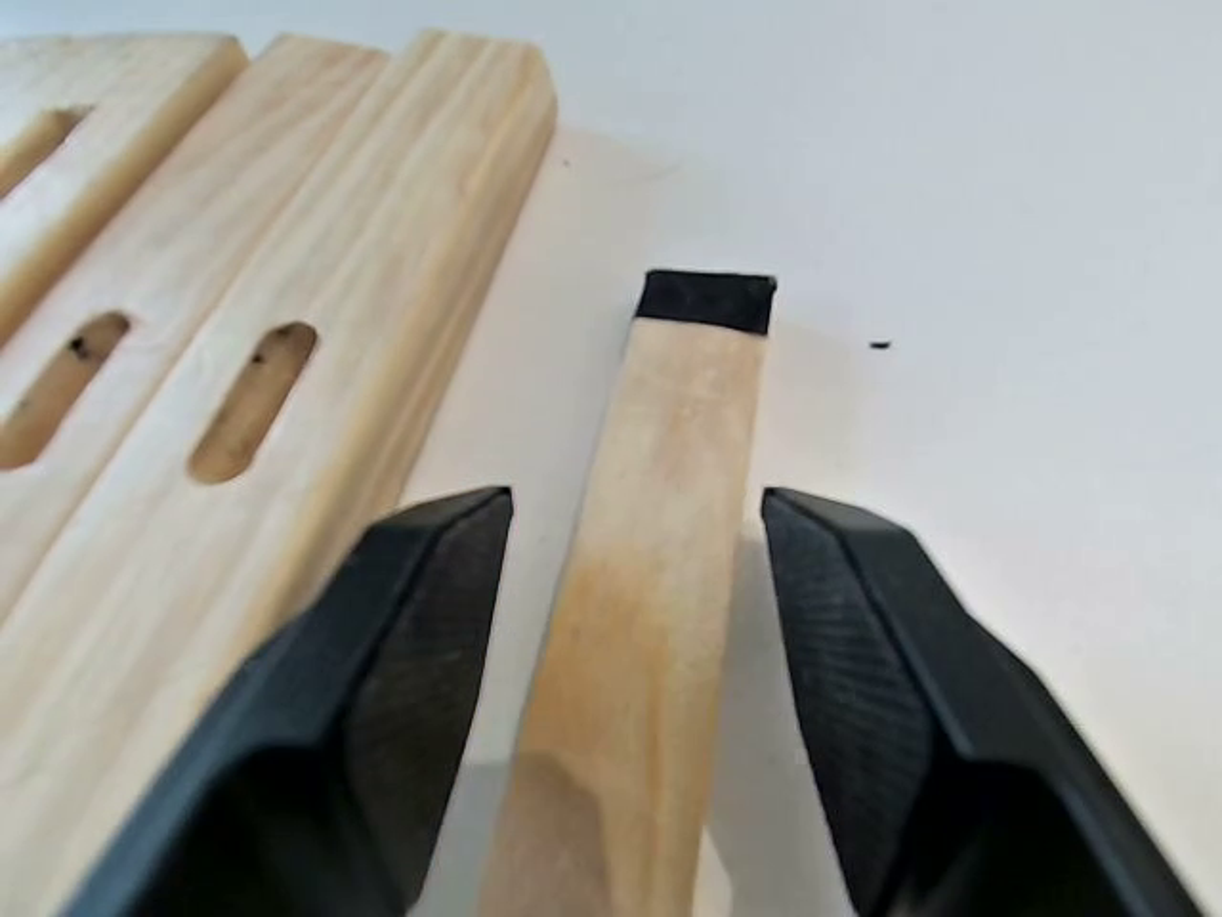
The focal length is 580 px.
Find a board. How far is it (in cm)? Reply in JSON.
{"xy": [596, 839], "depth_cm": 7.4}
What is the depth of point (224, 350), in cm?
10.0
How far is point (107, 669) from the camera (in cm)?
7.7
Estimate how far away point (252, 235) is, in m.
0.11
